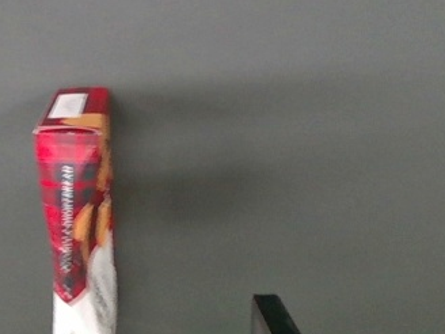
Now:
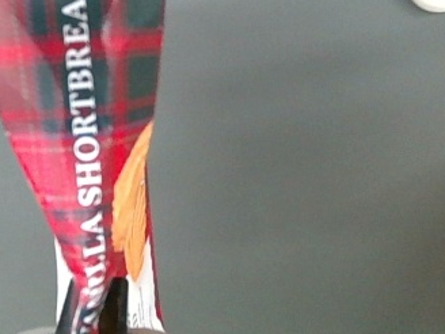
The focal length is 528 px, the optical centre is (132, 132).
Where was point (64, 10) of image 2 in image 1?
moved
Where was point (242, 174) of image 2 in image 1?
out of view
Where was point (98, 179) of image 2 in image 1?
moved
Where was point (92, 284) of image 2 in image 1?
moved
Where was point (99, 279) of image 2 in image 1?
moved
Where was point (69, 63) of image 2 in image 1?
moved
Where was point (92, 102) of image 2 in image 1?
moved
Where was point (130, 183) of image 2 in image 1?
moved
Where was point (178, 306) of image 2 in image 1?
[381, 238]
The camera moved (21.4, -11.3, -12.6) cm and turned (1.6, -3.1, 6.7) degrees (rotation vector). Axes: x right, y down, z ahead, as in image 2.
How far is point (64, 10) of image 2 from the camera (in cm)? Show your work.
Same point in image 1: it moved, so can't triangulate
Depth ≈ 10.0 cm
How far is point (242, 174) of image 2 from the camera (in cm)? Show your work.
Same point in image 1: out of view, so can't triangulate
Depth ≈ 54.5 cm
